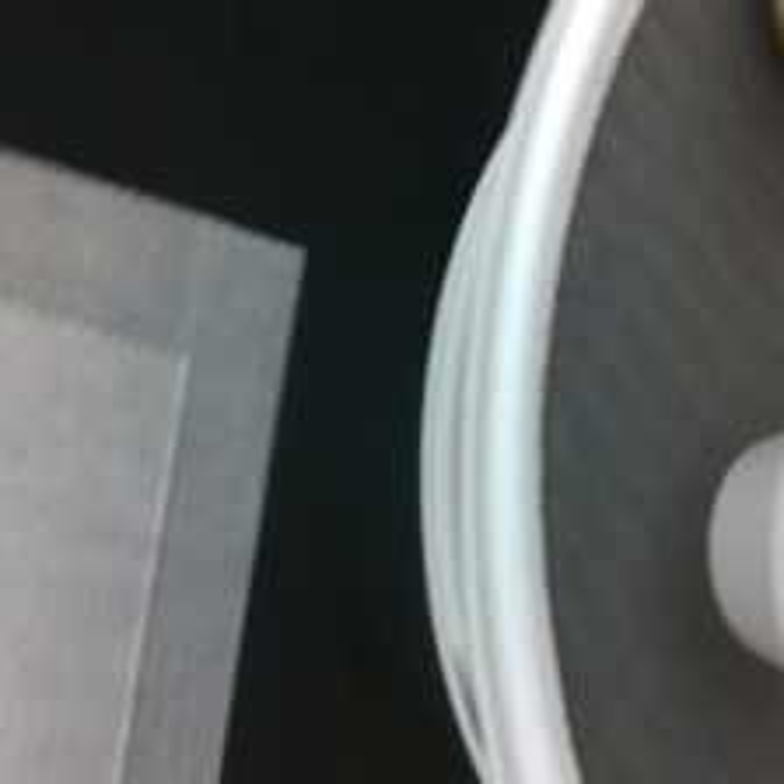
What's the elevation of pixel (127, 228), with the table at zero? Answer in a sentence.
Measured up from the table, pixel (127, 228) is at 0.0 in.
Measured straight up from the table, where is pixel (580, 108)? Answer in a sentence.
Measured up from the table, pixel (580, 108) is at 7.1 in.
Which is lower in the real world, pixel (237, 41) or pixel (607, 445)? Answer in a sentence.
The one that's lower is pixel (237, 41).
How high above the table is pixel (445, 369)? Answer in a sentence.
Measured up from the table, pixel (445, 369) is at 1.1 in.
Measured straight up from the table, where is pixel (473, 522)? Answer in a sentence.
Relative to the table, the height of pixel (473, 522) is 6.7 in.
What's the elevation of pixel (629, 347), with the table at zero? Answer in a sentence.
Relative to the table, the height of pixel (629, 347) is 6.7 in.
